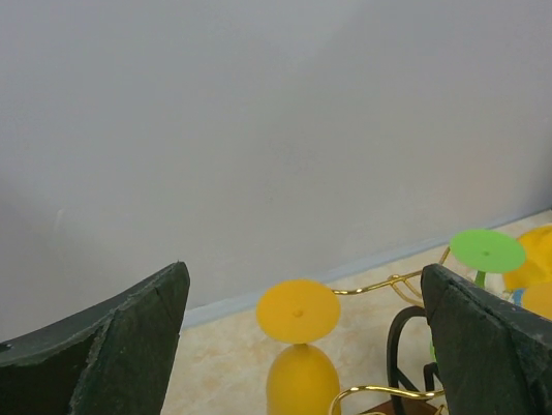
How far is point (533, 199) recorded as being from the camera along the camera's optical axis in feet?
2.753

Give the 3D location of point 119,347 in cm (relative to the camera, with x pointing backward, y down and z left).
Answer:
(-9.7, 3.3, 3.7)

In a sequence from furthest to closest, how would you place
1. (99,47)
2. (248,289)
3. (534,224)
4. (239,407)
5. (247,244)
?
(534,224), (248,289), (247,244), (239,407), (99,47)

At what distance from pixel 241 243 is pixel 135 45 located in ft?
1.083

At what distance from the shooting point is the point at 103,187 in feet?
1.821

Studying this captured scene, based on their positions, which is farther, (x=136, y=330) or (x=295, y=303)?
(x=295, y=303)

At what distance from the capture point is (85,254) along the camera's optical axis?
597 millimetres

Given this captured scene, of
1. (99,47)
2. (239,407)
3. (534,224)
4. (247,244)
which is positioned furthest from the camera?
(534,224)

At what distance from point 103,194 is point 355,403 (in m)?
0.447

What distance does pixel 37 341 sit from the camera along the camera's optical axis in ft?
0.272

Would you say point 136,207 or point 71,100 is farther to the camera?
point 136,207

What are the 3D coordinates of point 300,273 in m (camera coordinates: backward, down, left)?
(-0.747, 0.123, -0.046)

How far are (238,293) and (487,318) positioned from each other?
65.7 centimetres

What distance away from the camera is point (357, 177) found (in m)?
0.672

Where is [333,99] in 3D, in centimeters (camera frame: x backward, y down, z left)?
(-58.6, -15.5, -8.4)

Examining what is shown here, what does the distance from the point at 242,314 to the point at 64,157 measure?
0.366 m

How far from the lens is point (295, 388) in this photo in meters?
0.380

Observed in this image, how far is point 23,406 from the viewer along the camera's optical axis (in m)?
0.065

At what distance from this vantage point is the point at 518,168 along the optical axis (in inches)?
30.57

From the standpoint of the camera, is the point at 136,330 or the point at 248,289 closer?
the point at 136,330

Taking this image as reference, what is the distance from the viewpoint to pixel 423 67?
59.9cm

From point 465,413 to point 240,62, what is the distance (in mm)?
490

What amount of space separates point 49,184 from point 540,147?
2.783 ft
